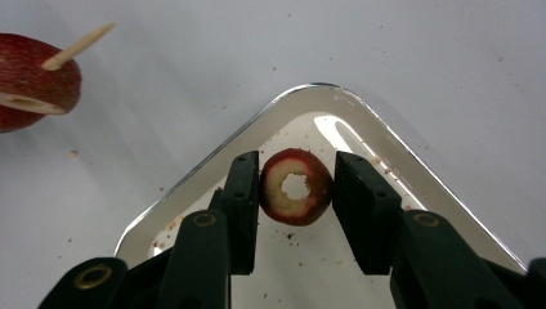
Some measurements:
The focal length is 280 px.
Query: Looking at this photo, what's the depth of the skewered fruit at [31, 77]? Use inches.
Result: about 3.7in
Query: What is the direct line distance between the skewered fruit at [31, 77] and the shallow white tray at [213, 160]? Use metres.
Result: about 0.073m
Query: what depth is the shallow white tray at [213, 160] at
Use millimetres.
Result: about 135mm
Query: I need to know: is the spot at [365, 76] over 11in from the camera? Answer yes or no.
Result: no
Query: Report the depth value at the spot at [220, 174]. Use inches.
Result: about 5.8in
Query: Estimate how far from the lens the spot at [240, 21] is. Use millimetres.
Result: about 162mm
